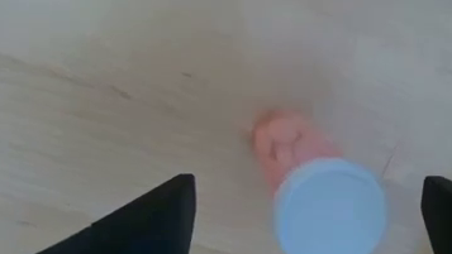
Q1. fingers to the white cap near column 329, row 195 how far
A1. ~18 millimetres

